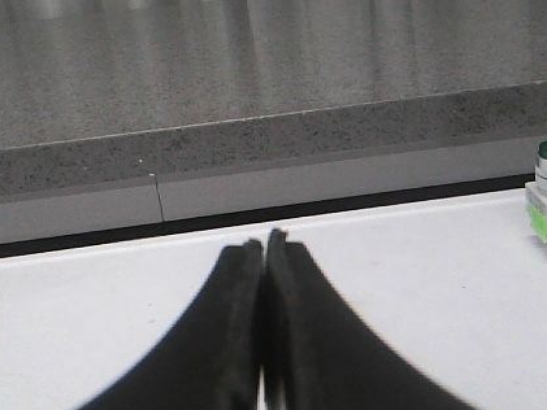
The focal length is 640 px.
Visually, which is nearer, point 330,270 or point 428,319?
point 428,319

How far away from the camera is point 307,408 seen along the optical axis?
0.070m

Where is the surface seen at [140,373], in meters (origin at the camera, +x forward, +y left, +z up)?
(0.077, 0.015, -0.019)

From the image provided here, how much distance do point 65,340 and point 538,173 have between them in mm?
341

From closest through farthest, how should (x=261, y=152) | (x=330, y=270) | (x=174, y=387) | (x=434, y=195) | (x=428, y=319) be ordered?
(x=174, y=387) → (x=428, y=319) → (x=330, y=270) → (x=261, y=152) → (x=434, y=195)

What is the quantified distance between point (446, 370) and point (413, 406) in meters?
0.328

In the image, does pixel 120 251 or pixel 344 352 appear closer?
pixel 344 352

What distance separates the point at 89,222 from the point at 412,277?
0.884 feet

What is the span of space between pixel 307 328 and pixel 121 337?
369 mm

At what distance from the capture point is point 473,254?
0.476m

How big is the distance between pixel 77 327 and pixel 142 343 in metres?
0.054

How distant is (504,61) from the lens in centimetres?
56.6

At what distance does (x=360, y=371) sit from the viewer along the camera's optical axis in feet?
0.251

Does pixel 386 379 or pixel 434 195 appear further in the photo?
pixel 434 195

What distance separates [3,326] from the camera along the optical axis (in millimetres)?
459

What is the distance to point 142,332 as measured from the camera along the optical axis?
0.437 meters

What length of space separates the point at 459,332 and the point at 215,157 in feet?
0.749

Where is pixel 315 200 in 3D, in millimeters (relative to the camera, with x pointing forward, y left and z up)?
(558, -36, 4)

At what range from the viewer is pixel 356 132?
517 mm

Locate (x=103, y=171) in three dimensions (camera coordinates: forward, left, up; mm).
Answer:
(514, 138, 27)

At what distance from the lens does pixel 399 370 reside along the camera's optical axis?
77mm

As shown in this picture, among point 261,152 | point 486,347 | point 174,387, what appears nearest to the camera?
point 174,387

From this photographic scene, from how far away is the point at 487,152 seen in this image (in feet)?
1.786
